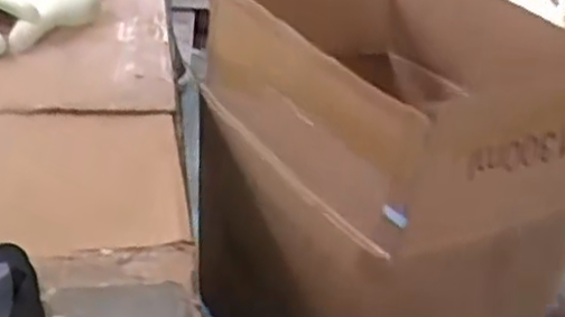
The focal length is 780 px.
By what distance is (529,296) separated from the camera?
1481 mm

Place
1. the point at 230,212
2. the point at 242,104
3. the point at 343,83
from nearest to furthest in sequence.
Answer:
the point at 343,83 → the point at 242,104 → the point at 230,212

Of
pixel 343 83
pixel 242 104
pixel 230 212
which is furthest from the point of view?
pixel 230 212

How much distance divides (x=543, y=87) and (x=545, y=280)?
442 millimetres

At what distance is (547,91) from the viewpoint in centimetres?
122.8

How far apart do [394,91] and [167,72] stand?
68.1cm

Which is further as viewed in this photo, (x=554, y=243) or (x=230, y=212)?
(x=230, y=212)

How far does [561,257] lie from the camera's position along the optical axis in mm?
1473

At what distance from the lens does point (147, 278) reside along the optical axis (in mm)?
1040

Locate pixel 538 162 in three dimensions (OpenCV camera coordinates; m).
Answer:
(0.424, 0.009, 1.290)

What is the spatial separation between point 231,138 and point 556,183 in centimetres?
59.6

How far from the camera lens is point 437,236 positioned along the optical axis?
1.224 metres

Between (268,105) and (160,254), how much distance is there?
1.216 feet

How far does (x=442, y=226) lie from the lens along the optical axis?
1.218 metres

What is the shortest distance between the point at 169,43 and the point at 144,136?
45.7 centimetres

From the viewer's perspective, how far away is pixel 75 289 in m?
0.989

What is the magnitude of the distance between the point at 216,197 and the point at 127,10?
19.99 inches

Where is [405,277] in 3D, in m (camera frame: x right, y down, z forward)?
(0.199, 0.193, 1.249)

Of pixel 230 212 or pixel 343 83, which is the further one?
pixel 230 212

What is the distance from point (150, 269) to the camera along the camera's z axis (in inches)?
41.55

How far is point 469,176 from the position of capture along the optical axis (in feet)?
3.986

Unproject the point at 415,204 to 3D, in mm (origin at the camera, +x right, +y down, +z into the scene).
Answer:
(203, 71, 1187)
